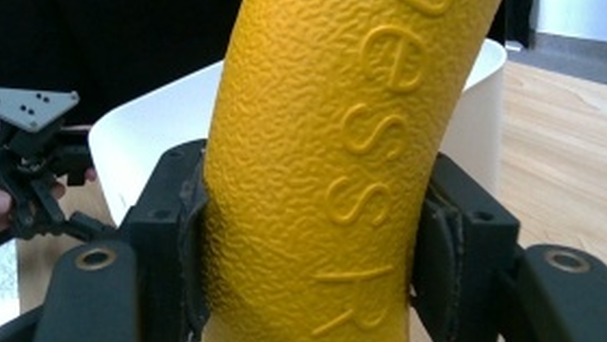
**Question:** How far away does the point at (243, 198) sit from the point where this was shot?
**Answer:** 7.8 cm, roughly.

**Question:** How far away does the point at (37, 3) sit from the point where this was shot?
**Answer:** 108.1 cm, roughly.

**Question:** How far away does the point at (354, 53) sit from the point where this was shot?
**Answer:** 7.1 cm, roughly.

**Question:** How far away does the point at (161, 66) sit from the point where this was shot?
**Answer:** 130.2 cm, roughly.

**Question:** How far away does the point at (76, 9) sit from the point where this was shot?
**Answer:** 113.2 cm, roughly.

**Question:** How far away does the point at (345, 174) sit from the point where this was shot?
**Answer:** 7.5 cm, roughly.

